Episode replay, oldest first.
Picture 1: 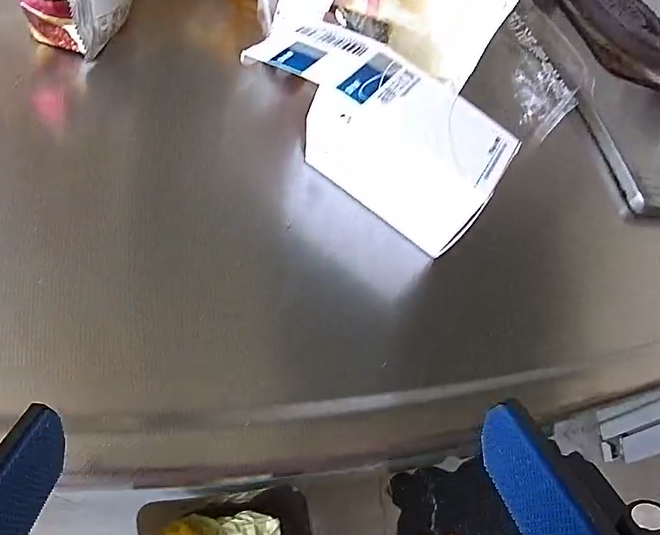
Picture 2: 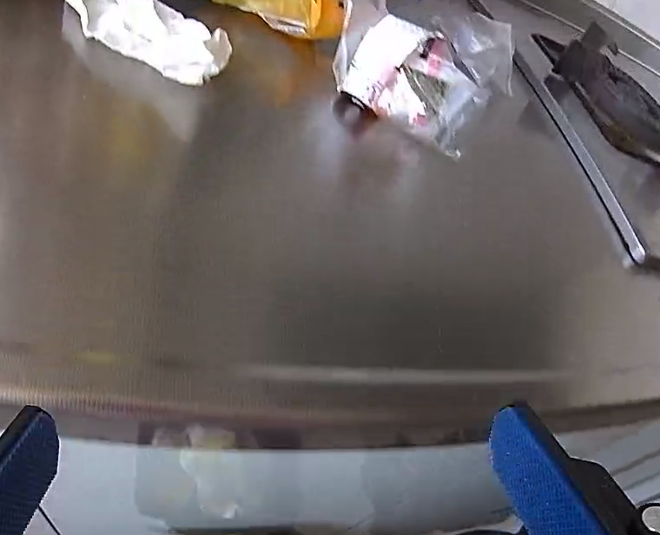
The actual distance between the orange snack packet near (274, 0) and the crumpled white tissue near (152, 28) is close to 9 centimeters.
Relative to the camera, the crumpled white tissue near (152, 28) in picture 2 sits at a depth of 26 centimeters.
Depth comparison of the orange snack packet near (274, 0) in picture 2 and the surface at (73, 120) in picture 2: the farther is the orange snack packet near (274, 0) in picture 2.
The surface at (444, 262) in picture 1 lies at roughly 23 centimeters from the camera.
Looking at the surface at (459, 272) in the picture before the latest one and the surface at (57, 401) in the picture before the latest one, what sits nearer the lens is the surface at (57, 401) in the picture before the latest one.
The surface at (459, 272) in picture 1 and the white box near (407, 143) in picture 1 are 7 centimeters apart.
